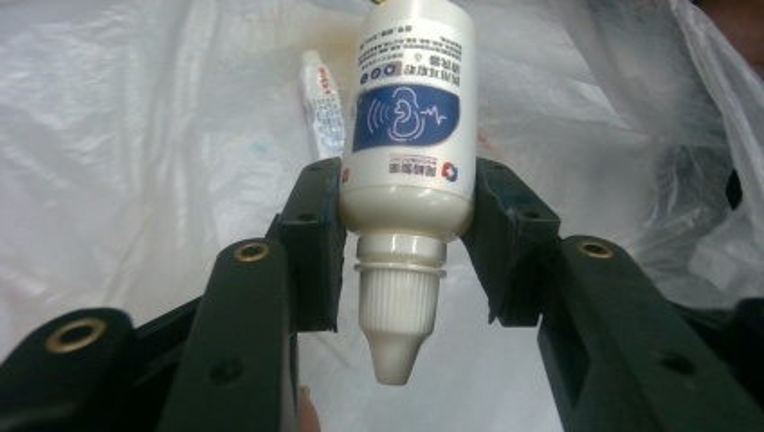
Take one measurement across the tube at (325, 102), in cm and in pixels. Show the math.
Actual span ≈ 2.2 cm
Endpoints: (305, 107), (339, 100)
Span in pixels = √((339 - 305)² + (107 - 100)²) = 35 px
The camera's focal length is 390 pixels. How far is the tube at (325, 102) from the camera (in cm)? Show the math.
Depth = focal length × actual span / span in pixels = 390 × 2.2 / 35 = 24.5 cm
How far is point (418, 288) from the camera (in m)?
0.090
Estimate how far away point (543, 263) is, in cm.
7.5
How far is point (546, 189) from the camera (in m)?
0.259
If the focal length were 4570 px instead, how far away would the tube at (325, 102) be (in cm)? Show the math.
Depth = focal length × actual span / span in pixels = 4570 × 2.2 / 35 = 287.3 cm
